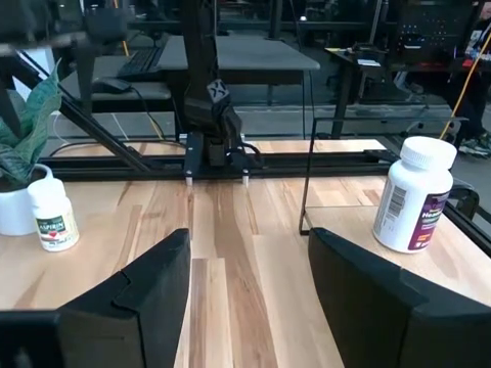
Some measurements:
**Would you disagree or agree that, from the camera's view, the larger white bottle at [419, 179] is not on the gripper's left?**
Agree.

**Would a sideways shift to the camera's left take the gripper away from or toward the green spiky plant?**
Toward.

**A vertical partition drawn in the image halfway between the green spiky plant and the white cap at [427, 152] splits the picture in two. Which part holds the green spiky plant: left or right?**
Left.

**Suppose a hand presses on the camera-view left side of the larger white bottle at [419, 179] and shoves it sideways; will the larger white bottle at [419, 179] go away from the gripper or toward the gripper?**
Away from the gripper.

